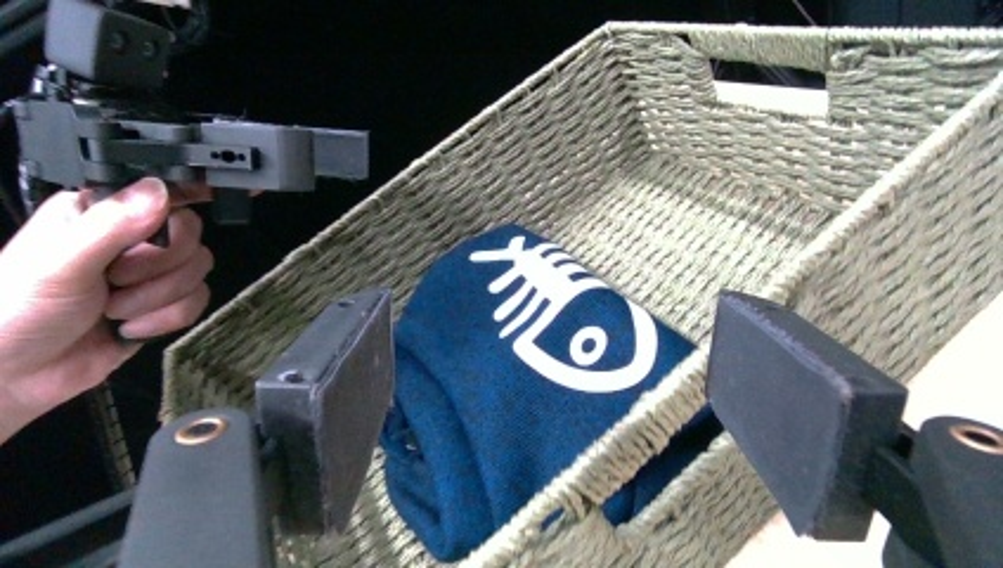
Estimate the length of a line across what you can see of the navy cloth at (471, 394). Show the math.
True size ≈ 16.2 cm
Edge pixels: (386, 478), (593, 277)
Size in pixels = √((593 - 386)² + (478 - 277)²) = 289 px
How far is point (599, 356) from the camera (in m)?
0.259
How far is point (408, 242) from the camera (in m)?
0.368
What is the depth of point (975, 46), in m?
0.203
